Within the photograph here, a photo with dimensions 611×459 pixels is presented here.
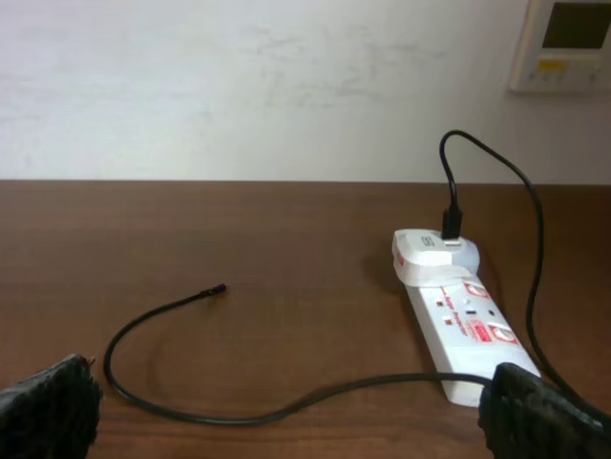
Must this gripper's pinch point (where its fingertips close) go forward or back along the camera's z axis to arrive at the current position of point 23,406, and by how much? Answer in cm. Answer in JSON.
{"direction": "back", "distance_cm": 2.6}

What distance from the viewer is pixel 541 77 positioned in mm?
565

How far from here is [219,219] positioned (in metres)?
0.519

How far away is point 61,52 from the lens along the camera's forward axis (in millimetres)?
524

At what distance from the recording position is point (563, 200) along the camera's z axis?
23.94 inches

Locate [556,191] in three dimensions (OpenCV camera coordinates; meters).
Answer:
(0.383, -0.057, 0.636)

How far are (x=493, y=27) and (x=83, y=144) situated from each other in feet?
1.917

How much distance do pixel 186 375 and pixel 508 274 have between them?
335 millimetres

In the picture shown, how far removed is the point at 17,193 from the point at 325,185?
438 millimetres

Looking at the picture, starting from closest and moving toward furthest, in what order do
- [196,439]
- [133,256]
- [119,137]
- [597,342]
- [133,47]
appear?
[196,439] → [597,342] → [133,256] → [133,47] → [119,137]

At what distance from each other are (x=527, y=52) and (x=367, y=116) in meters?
0.221

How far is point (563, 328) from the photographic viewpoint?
36.6 centimetres

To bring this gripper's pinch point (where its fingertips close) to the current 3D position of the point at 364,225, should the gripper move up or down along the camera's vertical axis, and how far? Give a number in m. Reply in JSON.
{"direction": "up", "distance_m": 0.040}

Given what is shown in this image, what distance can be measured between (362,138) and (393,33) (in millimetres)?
143

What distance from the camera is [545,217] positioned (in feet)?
1.836

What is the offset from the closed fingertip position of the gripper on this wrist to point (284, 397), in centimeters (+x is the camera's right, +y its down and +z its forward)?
(-1.2, 8.4, 19.8)

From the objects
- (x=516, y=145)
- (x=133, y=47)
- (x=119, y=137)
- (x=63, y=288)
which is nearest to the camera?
(x=63, y=288)

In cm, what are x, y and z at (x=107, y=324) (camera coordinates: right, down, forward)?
(-17.0, 8.1, 34.9)

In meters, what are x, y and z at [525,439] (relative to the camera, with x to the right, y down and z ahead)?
(0.043, 0.041, 0.082)

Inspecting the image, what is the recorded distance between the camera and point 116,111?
22.24 inches

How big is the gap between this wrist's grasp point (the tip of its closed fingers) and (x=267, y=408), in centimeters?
21.0

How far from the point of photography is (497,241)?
49.6 cm

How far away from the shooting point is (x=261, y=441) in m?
0.263

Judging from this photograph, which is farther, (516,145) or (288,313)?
(516,145)

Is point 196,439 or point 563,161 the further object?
point 563,161

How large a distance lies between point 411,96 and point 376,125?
62mm

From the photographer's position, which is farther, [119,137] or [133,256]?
[119,137]
